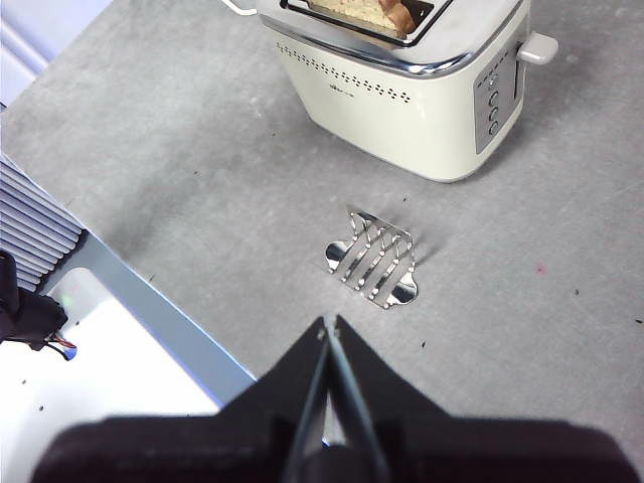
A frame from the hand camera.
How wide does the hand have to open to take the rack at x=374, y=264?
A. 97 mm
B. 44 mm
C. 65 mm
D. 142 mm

A. 97 mm

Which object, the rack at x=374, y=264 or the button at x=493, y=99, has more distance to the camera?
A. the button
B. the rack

B. the rack

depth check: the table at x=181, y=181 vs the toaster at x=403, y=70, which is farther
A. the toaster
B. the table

B. the table

